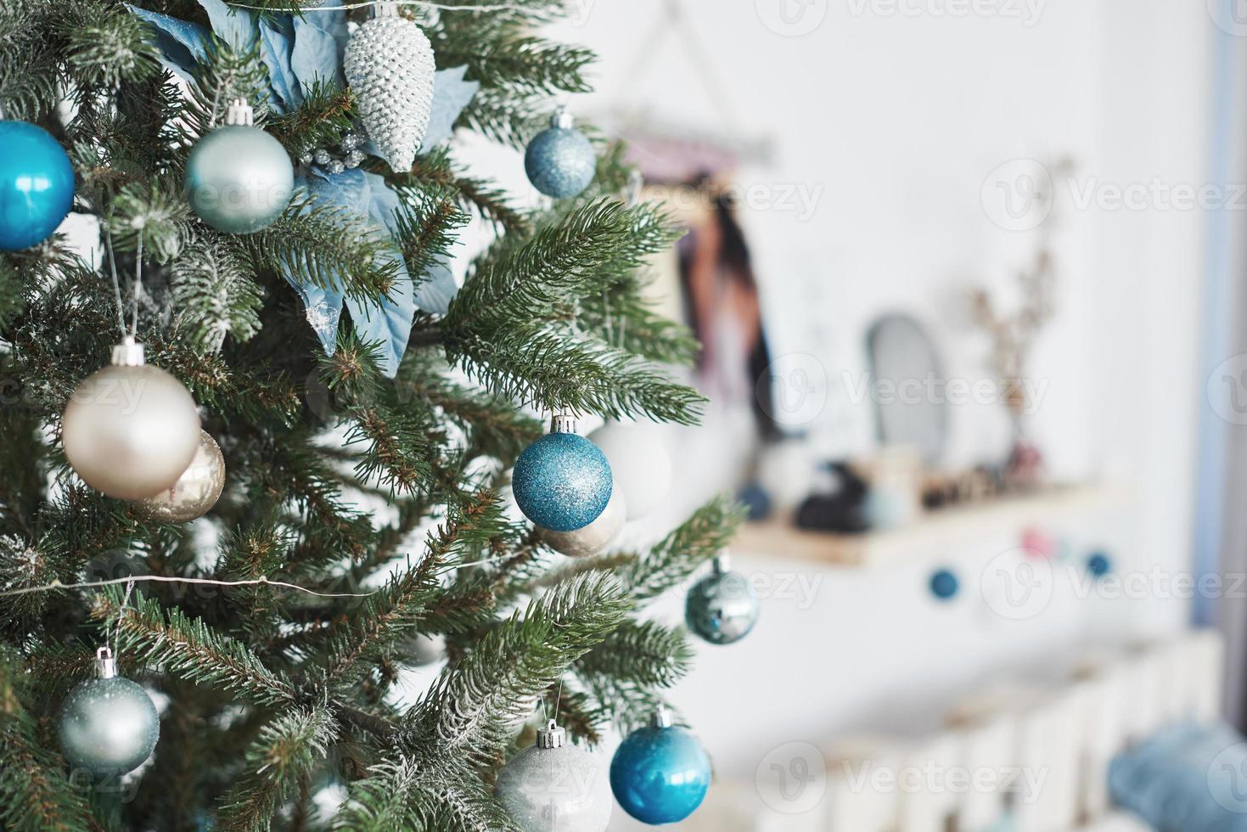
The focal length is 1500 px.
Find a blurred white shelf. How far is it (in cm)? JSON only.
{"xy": [927, 526], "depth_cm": 217.8}
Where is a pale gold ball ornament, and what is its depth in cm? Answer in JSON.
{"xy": [130, 427], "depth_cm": 67.5}
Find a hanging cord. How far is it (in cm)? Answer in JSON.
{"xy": [115, 279], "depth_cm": 66.7}
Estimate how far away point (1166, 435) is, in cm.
301.0
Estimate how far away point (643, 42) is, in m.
1.94
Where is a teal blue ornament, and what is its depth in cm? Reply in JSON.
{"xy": [238, 175], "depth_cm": 70.4}
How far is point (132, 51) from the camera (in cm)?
71.8
